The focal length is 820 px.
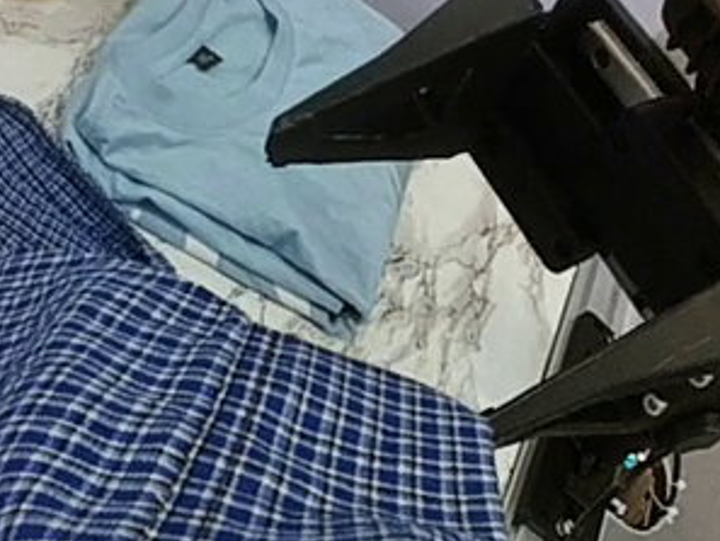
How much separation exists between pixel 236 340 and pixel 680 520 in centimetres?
55.3

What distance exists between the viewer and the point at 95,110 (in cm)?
41.5

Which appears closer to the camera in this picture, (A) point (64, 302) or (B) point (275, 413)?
(B) point (275, 413)

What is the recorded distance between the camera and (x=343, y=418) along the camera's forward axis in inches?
5.56

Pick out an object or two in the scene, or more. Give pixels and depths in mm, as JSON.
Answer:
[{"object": "pale T-shirt", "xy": [236, 117], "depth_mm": 499}]

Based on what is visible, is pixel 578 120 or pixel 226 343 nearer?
pixel 226 343

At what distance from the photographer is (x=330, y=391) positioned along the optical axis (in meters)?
0.147

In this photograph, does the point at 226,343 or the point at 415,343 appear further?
the point at 415,343

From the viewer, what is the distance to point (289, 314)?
1.560ft

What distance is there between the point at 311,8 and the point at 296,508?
0.512 metres

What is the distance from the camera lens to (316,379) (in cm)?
14.9

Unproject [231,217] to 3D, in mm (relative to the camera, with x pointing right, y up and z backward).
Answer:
(-72, 29, -453)

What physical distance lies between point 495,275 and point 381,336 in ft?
0.422

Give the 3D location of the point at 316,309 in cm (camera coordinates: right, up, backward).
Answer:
(-2.5, -2.3, -47.6)

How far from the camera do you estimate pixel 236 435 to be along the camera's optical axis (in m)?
0.127

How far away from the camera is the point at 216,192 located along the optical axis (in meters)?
0.456

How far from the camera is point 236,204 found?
46.0cm

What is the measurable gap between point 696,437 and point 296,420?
401 mm
